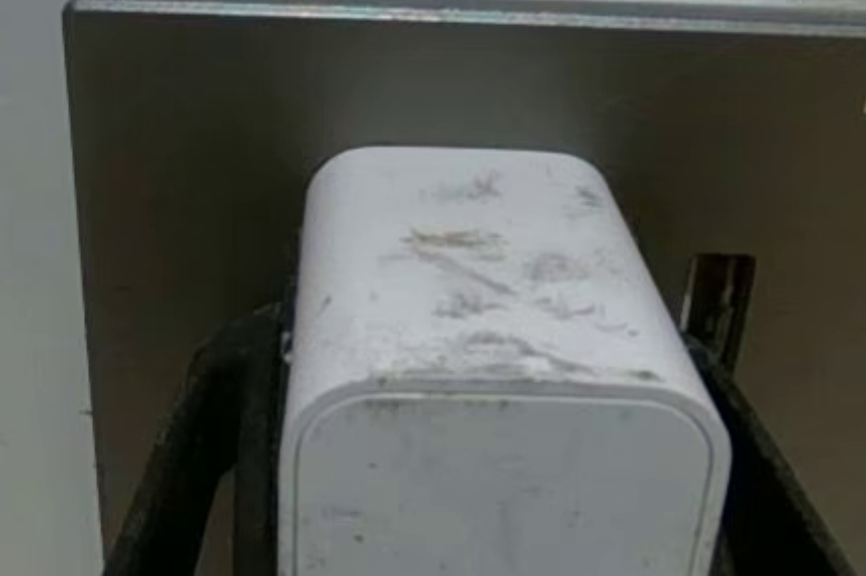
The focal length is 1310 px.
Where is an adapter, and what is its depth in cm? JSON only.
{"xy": [496, 560], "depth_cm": 9.1}
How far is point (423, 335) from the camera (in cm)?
9.1
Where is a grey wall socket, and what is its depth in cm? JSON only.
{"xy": [856, 198], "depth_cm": 12.2}
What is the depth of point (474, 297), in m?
0.096
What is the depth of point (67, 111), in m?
0.131
